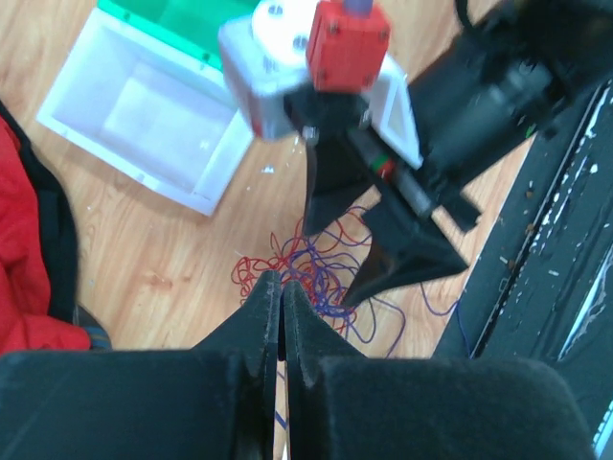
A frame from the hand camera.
distance from camera to the point at 305,327	9.5 centimetres.
nearer of the point at 275,300 and the point at 132,406	The point at 132,406.
camera range to the point at 380,287	23.9 centimetres.
camera range to the point at 125,239	44.3 centimetres.
more remote of the point at 52,403 and the point at 587,284	The point at 587,284.
